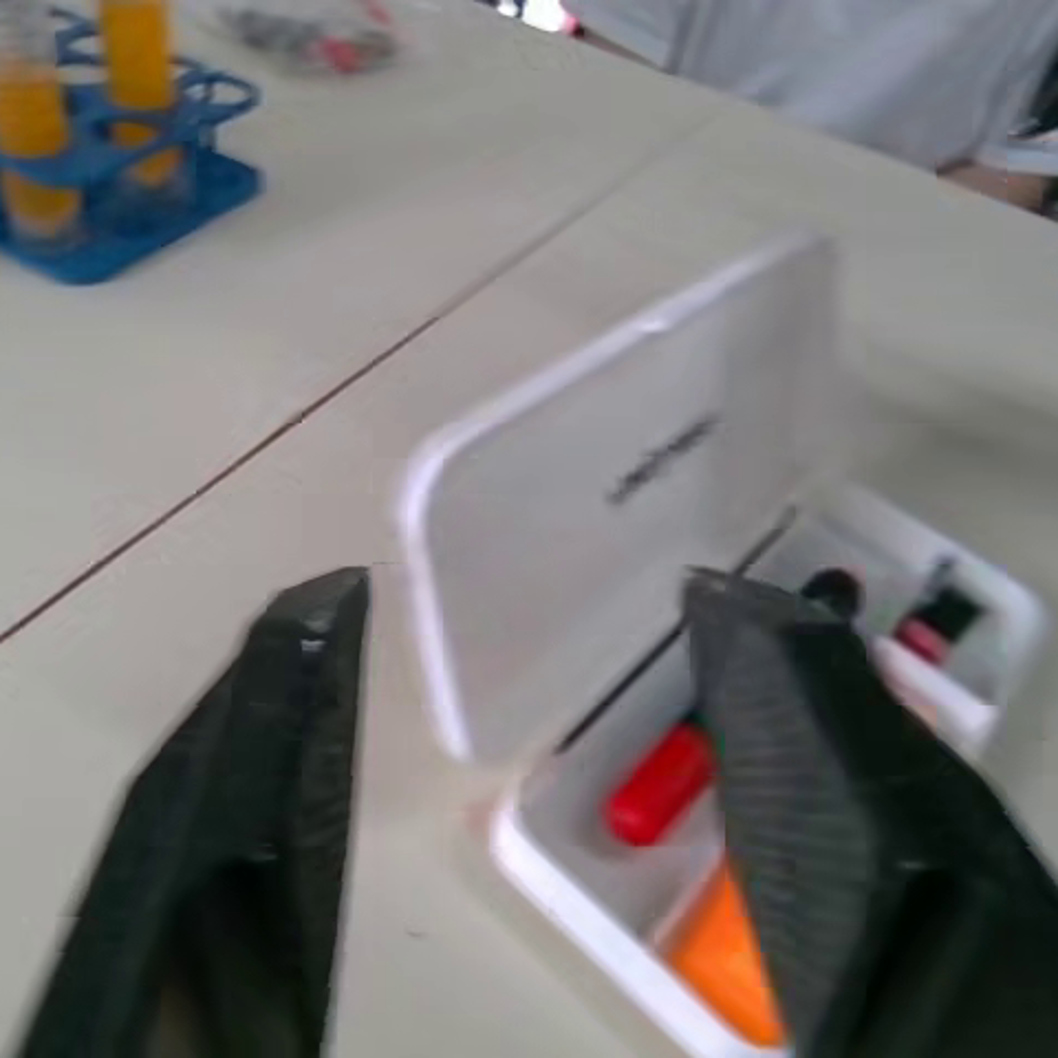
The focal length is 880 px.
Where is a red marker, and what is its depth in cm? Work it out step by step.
Pixel: (675, 772)
Endpoints: (638, 765), (689, 811)
Span in the image = √((689 − 638)² + (811 − 765)²) = 69 px
Real span ≈ 1.7 cm
Distance from the camera = focal length × real span / span in the image = 880 × 1.7 / 69 = 21.7 cm
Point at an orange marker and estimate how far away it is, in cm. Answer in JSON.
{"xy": [715, 957], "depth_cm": 19.4}
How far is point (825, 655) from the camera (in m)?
0.07
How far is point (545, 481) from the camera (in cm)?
20.7
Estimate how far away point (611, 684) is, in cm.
25.8
